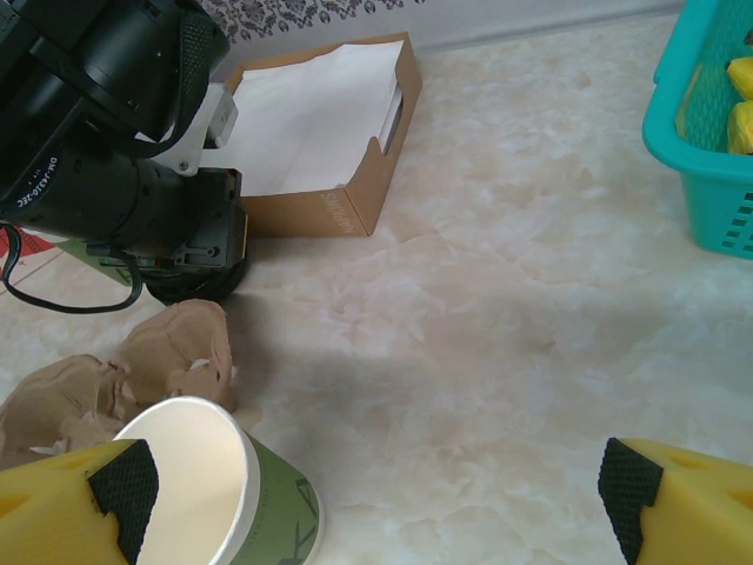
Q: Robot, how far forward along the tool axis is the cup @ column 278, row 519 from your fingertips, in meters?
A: Approximately 0.077 m.
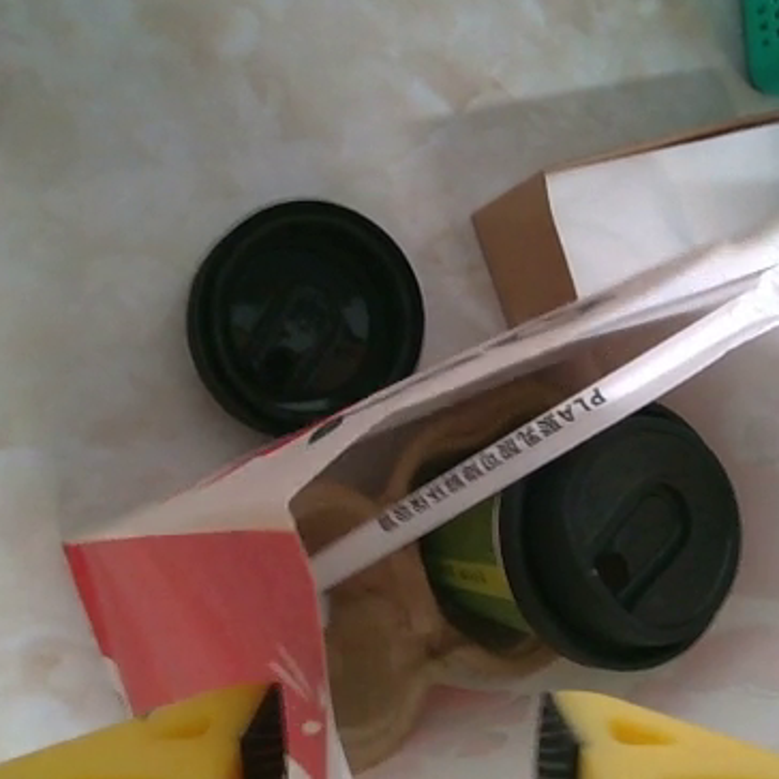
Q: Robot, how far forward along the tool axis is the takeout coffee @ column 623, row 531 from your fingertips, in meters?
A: Approximately 0.148 m.
